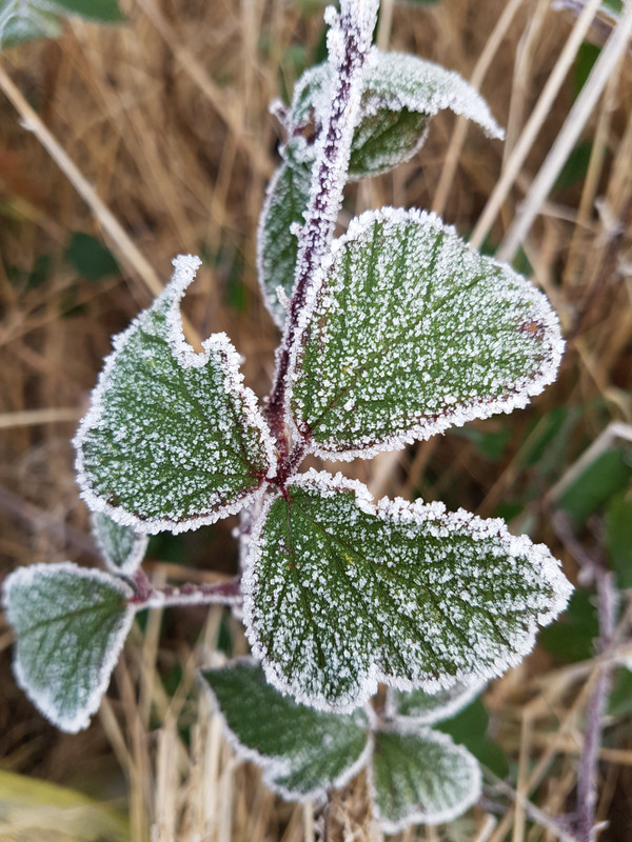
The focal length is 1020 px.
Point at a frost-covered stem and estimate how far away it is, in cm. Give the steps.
Pixel: (184, 594)
Opposite edges: (130, 600), (240, 593)
Size in the image = √((240 − 130)² + (600 − 593)²) = 110 px
Real size ≈ 2.0 cm
Distance = focal length × real size ÷ size in the image = 1020 × 2.0 ÷ 110 = 18.5 cm
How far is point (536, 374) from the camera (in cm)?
14.3
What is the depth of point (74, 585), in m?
0.189
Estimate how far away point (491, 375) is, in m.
0.144
